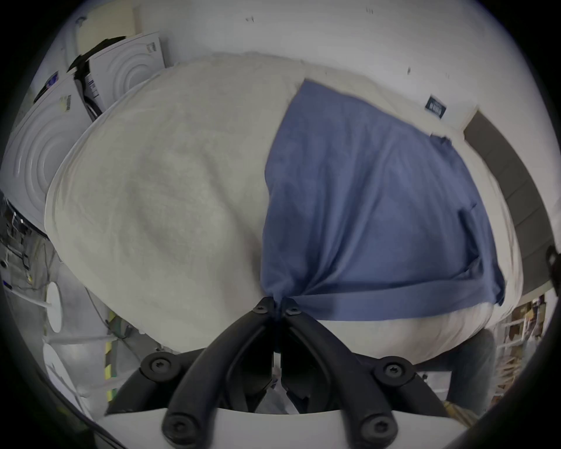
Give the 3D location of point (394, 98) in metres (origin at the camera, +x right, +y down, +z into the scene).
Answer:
(0.477, -0.533, 0.454)

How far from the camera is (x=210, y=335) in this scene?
115 millimetres

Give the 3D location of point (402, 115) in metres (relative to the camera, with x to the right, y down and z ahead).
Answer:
(0.378, -0.341, 0.350)

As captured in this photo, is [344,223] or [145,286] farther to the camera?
[344,223]

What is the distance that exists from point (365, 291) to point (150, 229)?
236mm

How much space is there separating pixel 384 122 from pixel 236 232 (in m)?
0.39

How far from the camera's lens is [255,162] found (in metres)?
0.19

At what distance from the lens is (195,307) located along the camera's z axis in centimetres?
12.0

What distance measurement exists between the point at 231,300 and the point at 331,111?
341mm

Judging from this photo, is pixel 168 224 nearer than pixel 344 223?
Yes

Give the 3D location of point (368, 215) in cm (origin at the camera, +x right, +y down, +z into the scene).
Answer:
(10.5, -1.1, 18.3)

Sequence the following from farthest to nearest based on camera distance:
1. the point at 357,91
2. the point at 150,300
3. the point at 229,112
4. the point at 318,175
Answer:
the point at 357,91, the point at 229,112, the point at 318,175, the point at 150,300

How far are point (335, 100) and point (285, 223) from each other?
1.064 ft

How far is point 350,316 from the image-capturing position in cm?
14.3

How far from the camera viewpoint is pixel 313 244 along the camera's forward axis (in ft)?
0.53

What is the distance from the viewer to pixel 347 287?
152 millimetres

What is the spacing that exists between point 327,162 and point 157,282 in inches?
9.43

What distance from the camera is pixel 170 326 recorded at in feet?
0.37

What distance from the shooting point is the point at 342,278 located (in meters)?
0.15

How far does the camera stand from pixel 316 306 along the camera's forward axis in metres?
0.14

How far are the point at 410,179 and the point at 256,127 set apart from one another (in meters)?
0.27

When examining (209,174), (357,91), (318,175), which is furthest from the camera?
(357,91)
